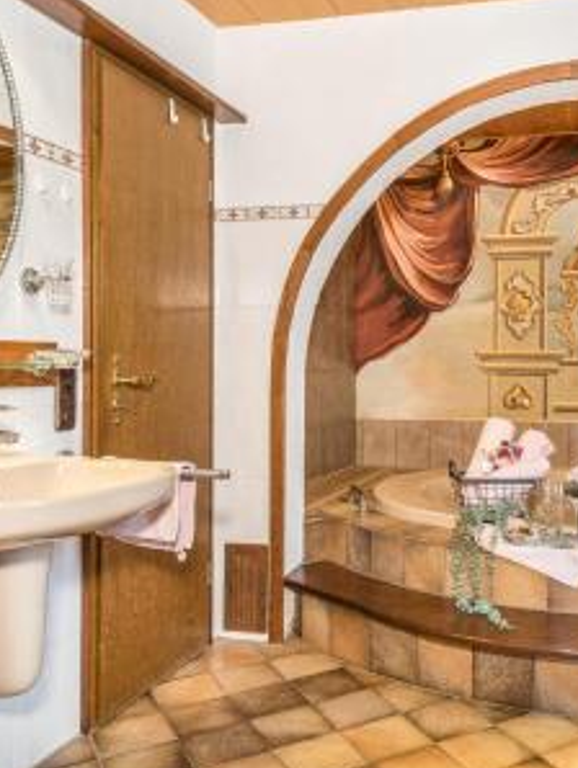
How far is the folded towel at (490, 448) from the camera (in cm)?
303.6
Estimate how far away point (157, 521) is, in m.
1.976
